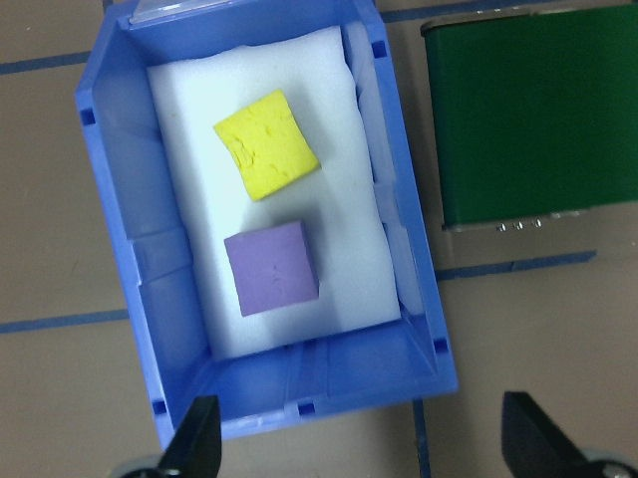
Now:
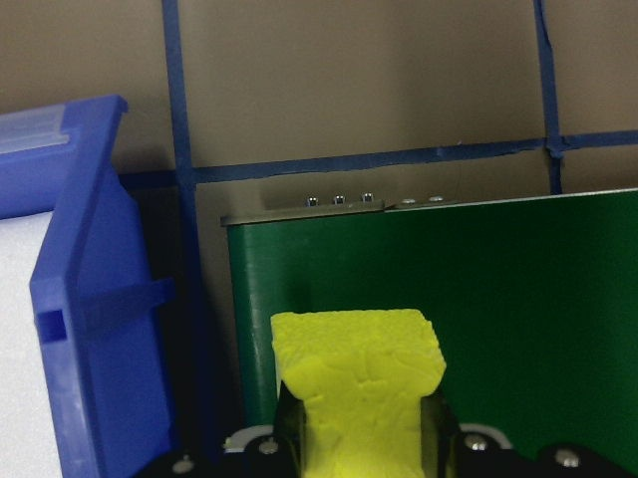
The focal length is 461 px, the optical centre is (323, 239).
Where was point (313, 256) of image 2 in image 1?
[485, 47]
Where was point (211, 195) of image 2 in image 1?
[391, 31]
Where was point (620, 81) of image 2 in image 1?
out of view
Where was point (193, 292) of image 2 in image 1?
hidden
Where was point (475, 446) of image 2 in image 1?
on the gripper
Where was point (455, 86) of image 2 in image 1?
out of view
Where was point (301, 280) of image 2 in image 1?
[477, 63]
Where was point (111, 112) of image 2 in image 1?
out of view
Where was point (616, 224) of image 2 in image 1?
out of view
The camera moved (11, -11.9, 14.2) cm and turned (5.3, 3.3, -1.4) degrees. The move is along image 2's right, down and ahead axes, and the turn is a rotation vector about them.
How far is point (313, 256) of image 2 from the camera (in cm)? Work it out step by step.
Same point in image 1: (485, 47)
Lens distortion: small
Without the rotation = (485, 47) rotated by (-5.3, -3.3, 1.4) degrees = (455, 102)
Shift in y = 102 - 256 = -154 px
Pixels from centre = 102 - 239 = -137 px
Depth = (focal length * move down - pixels from centre * move ahead) / shift = (461 * (-11.9) - (-137) * 14.2) / (-154) = (-5485.9 - (-1945.4)) / (-154) = -3540.5 / (-154) = 23.0 cm
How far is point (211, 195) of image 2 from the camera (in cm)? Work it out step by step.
Same point in image 1: (391, 31)
Lens distortion: small
Without the rotation = (391, 31) rotated by (-5.3, -3.3, 1.4) degrees = (366, 83)
Shift in x = 366 - 211 = 155 px
Pixels from centre = 366 - 323 = 43 px
Depth = (focal length * move right - pixels from centre * move ahead) / shift = (461 * 11 - 43 * 14.2) / 155 = (5071 - 610.6) / 155 = 4460.4 / 155 = 28.8 cm
